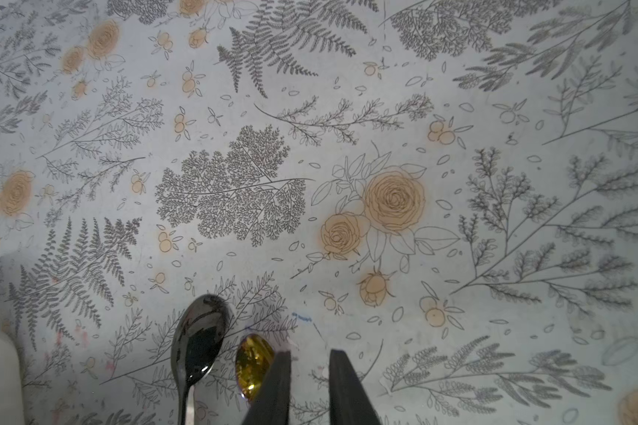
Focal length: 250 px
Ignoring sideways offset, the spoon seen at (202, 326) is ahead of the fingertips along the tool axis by 6.0 centimeters.
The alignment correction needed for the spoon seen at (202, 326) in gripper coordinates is 7.4 centimeters left and 4.9 centimeters down.
